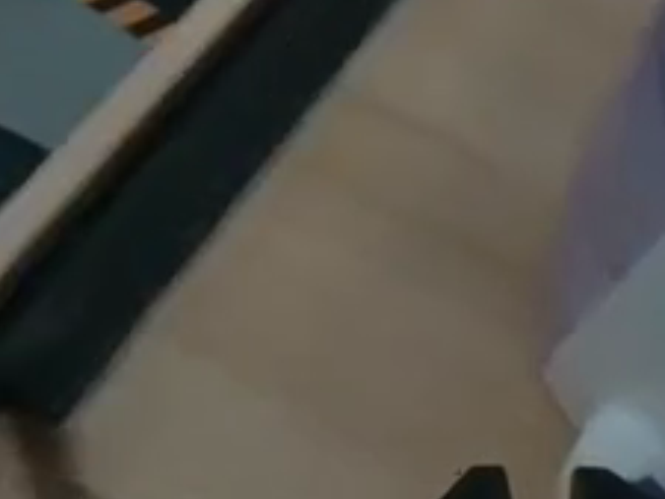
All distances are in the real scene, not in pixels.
Between point (246, 388) and point (365, 140), the distance is 6 cm.
From the lens, point (365, 140) is about 20 cm away.
Point (246, 388) has a depth from the camera of 17 cm.
Looking through the camera, point (356, 122) is about 20 cm away.
From where the picture was taken, point (311, 157) is about 20 cm away.
From the lens, point (524, 423) is about 18 cm away.
Point (234, 444) is at a depth of 16 cm.
